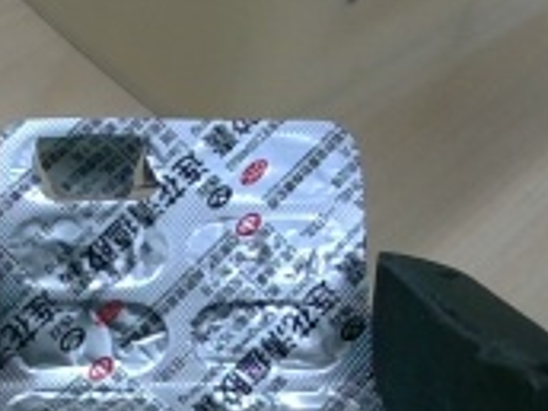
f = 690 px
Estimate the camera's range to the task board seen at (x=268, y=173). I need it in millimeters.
This photo doesn't show any task board.
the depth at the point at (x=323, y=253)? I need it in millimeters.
113 mm or so.
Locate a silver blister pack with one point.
(x=176, y=355)
